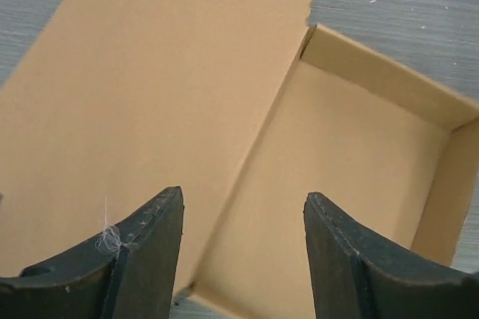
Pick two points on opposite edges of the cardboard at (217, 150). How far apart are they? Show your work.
True size: about 42.9 cm
Edges: (14, 73), (455, 241)
Apparent size = sqrt((455 - 14)^2 + (241 - 73)^2) = 472 px
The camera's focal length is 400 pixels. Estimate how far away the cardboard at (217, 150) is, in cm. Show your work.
Distance = focal length * true size / apparent size = 400 * 42.9 / 472 = 36.4 cm
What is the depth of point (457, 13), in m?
0.457
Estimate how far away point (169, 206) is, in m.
0.127
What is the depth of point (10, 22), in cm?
39.6
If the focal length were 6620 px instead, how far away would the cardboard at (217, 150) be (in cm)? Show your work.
Distance = focal length * true size / apparent size = 6620 * 42.9 / 472 = 601.7 cm
